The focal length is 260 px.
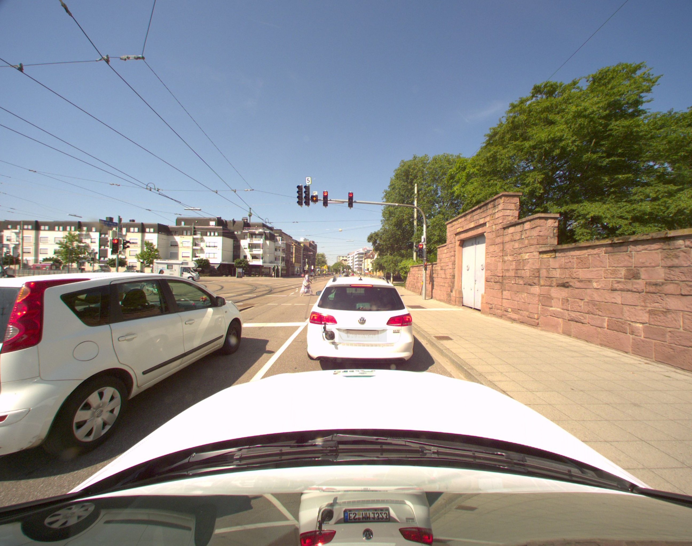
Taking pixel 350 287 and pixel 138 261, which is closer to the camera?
pixel 350 287

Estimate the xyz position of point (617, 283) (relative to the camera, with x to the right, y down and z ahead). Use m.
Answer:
(4.70, 0.22, 4.56)

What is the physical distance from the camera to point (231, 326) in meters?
4.75

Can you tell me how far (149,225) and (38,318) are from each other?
76293 mm

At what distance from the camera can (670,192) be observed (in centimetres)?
1145

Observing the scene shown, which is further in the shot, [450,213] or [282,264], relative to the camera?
[282,264]

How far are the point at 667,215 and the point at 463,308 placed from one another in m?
8.69

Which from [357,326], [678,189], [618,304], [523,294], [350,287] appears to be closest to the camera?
[357,326]

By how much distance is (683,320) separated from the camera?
3.64m

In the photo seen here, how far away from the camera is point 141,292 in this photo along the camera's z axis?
10.7 ft

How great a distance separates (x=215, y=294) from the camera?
4.49m

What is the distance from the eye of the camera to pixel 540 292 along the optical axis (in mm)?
6431

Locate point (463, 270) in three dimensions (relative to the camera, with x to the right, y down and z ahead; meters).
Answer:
(4.97, -0.04, 11.41)

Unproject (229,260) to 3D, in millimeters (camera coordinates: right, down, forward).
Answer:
(-32562, -2885, 69348)

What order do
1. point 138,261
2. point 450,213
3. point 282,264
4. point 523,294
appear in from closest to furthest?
point 523,294, point 450,213, point 138,261, point 282,264

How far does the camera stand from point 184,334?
3465mm

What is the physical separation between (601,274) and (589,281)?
282mm

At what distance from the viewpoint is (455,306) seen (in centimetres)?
1127

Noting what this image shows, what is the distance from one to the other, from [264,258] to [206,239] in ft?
48.7

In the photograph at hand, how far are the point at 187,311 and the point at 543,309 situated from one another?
7.49 m

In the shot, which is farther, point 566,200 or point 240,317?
point 566,200

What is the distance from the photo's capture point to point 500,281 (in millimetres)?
7992

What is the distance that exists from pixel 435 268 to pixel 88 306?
566 inches
